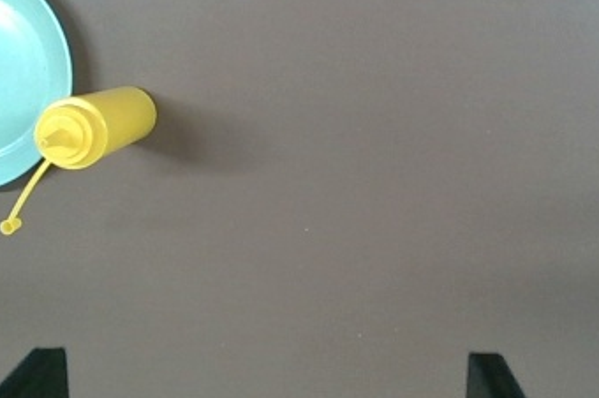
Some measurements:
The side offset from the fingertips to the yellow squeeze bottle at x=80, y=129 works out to 14 cm to the left.
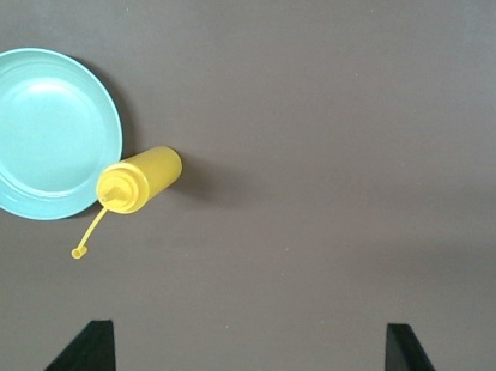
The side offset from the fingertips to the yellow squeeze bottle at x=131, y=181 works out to 12 cm to the left.
